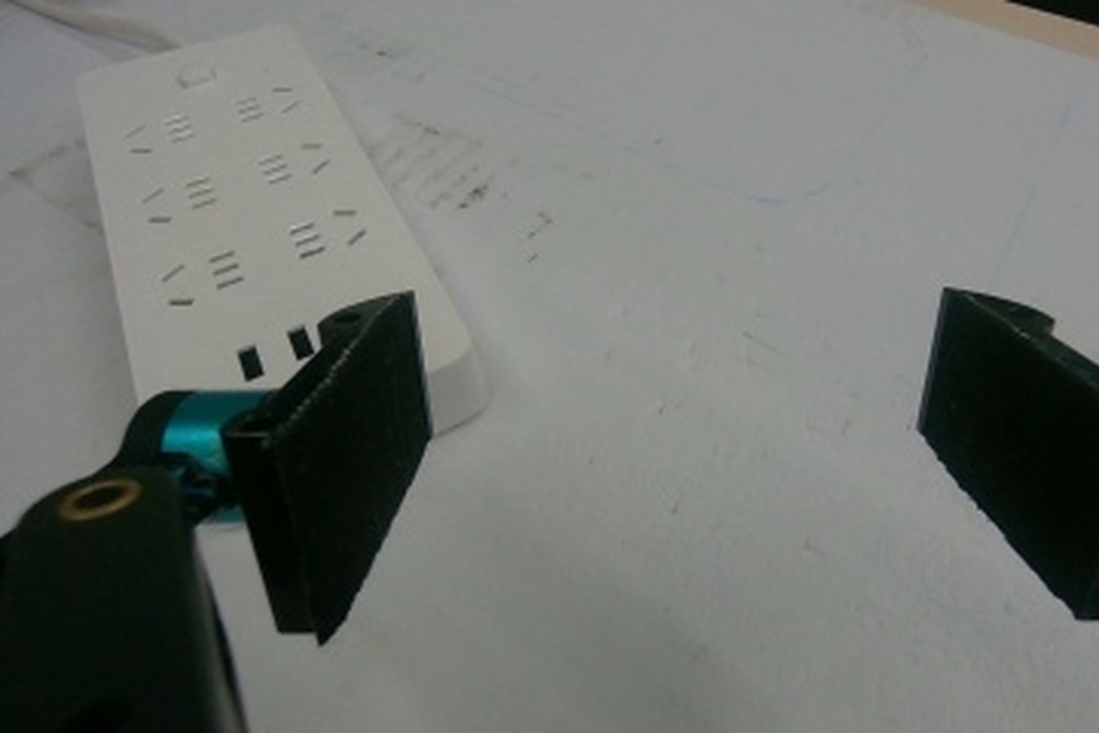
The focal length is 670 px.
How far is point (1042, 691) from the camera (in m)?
0.163
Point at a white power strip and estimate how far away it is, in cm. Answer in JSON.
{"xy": [257, 230], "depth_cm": 21.5}
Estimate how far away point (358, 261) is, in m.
0.207
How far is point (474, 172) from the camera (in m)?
0.279
